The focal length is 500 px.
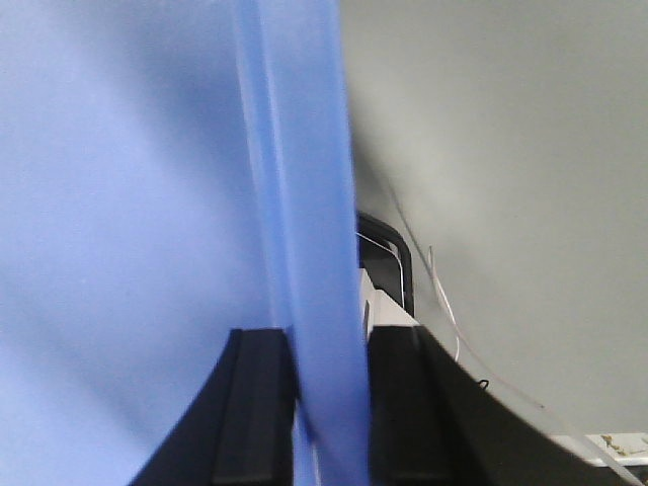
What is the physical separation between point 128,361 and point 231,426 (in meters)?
0.083

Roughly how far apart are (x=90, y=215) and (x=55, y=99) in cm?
3.0

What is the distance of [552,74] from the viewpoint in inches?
34.45

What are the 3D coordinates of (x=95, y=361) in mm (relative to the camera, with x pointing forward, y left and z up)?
(147, 66, -40)

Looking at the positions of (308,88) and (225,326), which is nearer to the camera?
(308,88)

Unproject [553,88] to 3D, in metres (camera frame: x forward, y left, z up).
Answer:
(0.874, -0.398, 0.239)

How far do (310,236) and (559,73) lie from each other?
0.922m

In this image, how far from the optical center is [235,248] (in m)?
0.141

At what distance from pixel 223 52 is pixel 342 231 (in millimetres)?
71

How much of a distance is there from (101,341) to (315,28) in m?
0.106

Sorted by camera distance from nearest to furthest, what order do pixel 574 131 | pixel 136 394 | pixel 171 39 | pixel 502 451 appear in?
pixel 502 451, pixel 171 39, pixel 136 394, pixel 574 131

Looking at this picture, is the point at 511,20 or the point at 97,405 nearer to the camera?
the point at 97,405

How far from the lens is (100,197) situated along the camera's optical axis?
0.434 ft

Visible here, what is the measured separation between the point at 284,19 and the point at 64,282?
0.316ft

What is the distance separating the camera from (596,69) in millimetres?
916

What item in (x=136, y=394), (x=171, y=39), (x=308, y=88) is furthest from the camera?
(x=136, y=394)

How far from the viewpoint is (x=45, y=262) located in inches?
5.45

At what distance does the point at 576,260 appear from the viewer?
909 mm

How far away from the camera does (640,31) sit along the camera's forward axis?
0.886 meters

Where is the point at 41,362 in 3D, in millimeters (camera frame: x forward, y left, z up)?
(155, 86, -42)

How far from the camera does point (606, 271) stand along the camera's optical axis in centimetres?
99.3

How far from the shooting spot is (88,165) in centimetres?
13.0
